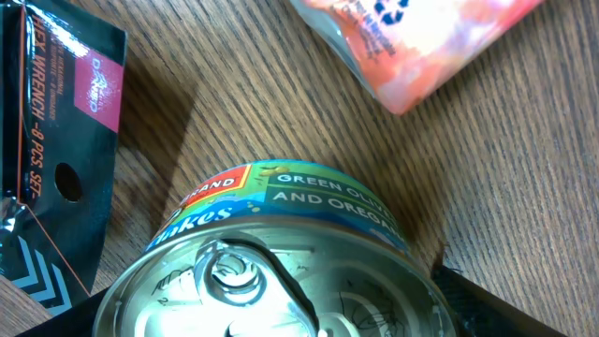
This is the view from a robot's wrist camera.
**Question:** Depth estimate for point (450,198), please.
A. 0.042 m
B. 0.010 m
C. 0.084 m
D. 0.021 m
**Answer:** C.

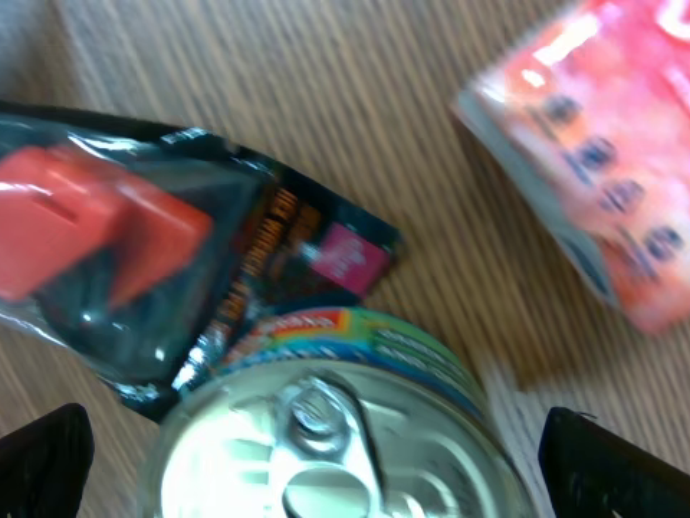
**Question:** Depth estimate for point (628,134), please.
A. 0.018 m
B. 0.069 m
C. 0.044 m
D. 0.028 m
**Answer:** B.

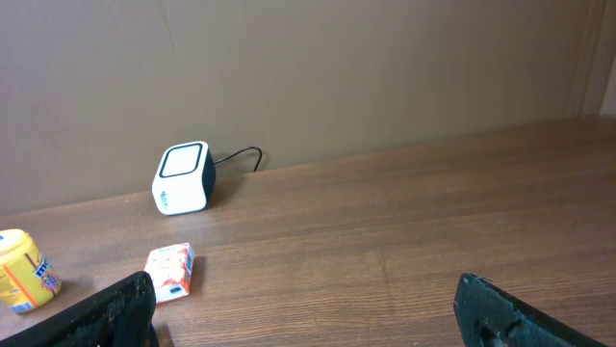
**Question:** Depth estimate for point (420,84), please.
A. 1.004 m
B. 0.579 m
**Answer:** B.

